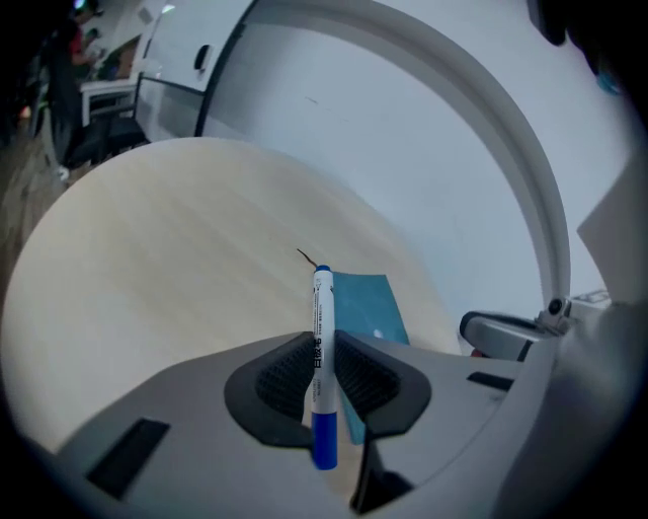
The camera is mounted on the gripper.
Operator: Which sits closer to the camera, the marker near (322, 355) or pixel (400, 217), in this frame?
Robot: the marker near (322, 355)
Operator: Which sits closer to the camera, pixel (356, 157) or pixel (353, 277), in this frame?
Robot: pixel (353, 277)
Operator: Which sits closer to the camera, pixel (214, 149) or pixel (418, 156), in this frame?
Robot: pixel (214, 149)
